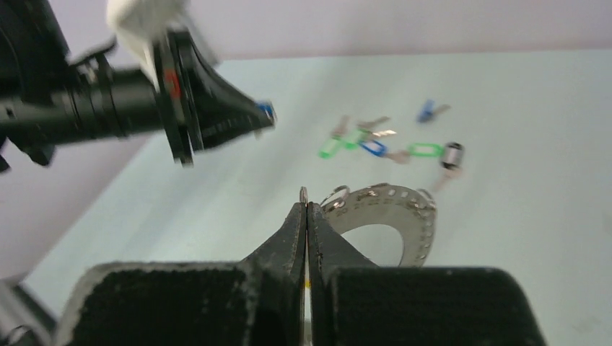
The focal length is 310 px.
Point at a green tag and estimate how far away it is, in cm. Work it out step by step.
Location: (421, 149)
Endpoints: (408, 149), (442, 150)
Apparent size = √((442 - 408)² + (150 - 149)²) = 34 px
Actual size ≈ 4.9 cm
Distance from the camera = focal length · actual size / apparent size = 310 · 4.9 / 34 = 44.7 cm
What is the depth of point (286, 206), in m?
0.490
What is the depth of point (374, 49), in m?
0.660
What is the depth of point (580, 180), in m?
0.364
